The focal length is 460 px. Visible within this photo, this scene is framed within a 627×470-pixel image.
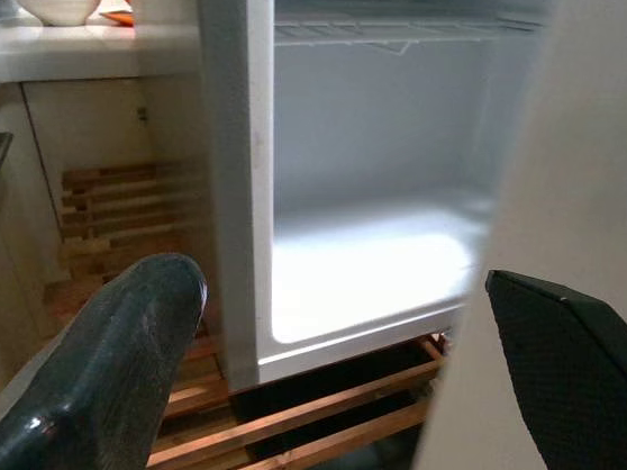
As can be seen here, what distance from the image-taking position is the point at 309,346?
0.366 meters

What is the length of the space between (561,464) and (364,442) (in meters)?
0.280

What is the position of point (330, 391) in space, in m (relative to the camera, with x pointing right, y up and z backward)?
(0.014, -0.125, -0.361)

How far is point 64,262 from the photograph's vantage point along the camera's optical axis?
1.621 ft

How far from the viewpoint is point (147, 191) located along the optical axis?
2.119 feet

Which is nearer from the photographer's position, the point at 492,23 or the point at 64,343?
the point at 64,343

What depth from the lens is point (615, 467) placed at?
0.065 m

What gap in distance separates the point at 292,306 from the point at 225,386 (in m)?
0.085

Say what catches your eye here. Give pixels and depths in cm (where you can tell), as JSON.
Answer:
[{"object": "wire shelf", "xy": [400, 28]}, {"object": "fridge", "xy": [373, 259], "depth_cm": 44.9}]

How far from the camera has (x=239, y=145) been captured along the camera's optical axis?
0.258 metres

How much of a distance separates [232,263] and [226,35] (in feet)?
0.454

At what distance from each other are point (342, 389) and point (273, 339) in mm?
71

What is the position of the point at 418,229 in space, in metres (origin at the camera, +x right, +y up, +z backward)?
(0.115, 0.005, -0.501)

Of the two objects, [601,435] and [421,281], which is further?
[421,281]

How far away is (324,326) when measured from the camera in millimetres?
371

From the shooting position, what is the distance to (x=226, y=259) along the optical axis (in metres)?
0.294

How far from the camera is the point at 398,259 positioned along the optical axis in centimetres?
45.2

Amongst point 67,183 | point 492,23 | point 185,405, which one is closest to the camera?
point 185,405
